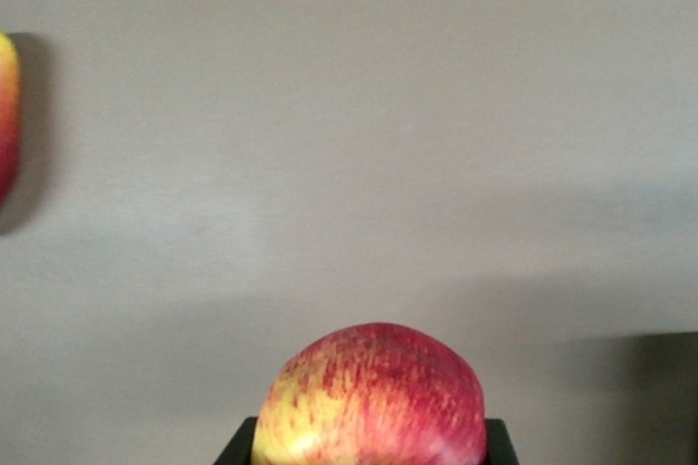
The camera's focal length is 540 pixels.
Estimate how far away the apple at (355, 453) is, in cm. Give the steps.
Physical size ≈ 5.8 cm
Edge pixels: (252, 453), (485, 453)
Size in pixels = 485 − 252 = 233 px
Depth = focal length × physical size ÷ size in pixels = 540 × 5.8 ÷ 233 = 13.4 cm
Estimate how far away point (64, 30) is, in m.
0.315
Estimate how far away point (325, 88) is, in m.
0.317
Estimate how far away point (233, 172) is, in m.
0.321
